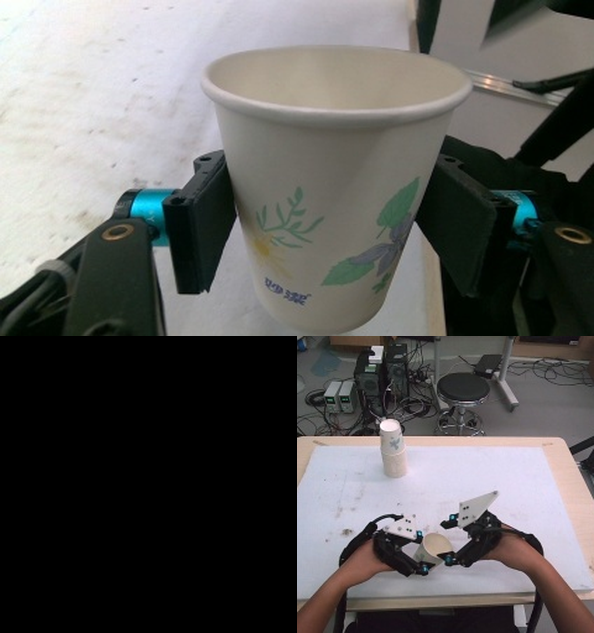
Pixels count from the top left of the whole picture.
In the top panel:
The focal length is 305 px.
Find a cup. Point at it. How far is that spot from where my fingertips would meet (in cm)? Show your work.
Where the fingertips would meet: pixel (325, 184), depth ~ 11.2 cm
Cup: pixel (330, 174), depth ~ 6.3 cm
Forward = object depth - fingertip depth = 6.3 - 11.2 = -4.9 cm
Right of the fingertips ~ -0.4 cm
Down from the fingertips ~ -0.5 cm
Total distance = sqrt(forward**2 + right**2 + down**2) = sqrt((-4.9)**2 + (-0.4)**2 + (-0.5)**2) = 4.9 cm
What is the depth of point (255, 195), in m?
0.074
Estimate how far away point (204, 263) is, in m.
0.076
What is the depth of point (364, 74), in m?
0.101
